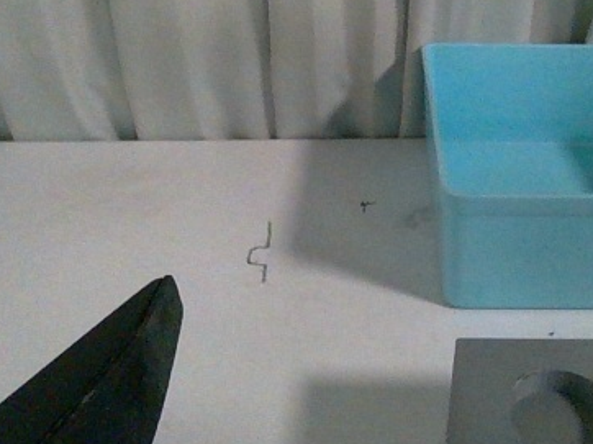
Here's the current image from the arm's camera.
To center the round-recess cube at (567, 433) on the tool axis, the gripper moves 0.080 meters right and 0.190 meters down.
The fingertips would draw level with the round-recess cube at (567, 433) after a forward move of 0.113 meters.
